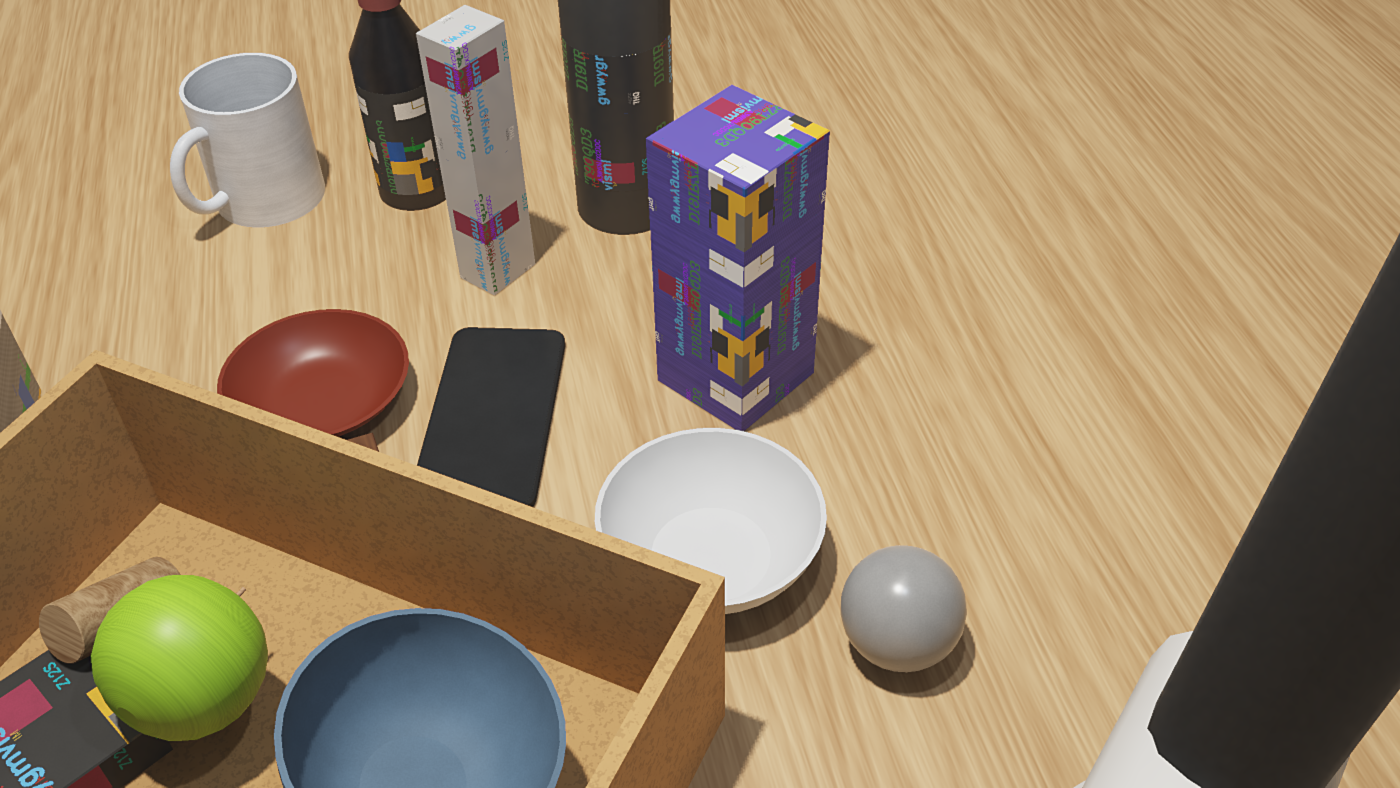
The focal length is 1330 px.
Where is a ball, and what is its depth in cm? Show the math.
Pixel: (903, 608)
Endpoints: (858, 563), (948, 653)
Size in the image = √((948 − 858)² + (653 − 563)²) = 127 px
Actual size ≈ 6.5 cm
Depth = focal length × actual size ÷ size in the image = 1330 × 6.5 ÷ 127 = 68.1 cm
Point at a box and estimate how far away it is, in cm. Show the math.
Pixel: (478, 145)
Endpoints: (438, 157), (519, 143)
Size in the image = √((519 − 438)² + (157 − 143)²) = 82 px
Actual size ≈ 5.4 cm
Depth = focal length × actual size ÷ size in the image = 1330 × 5.4 ÷ 82 = 87.6 cm
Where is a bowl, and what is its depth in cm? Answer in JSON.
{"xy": [319, 369], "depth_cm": 88.9}
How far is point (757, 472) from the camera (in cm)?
79.3
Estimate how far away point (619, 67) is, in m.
0.894
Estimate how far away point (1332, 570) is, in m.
0.398
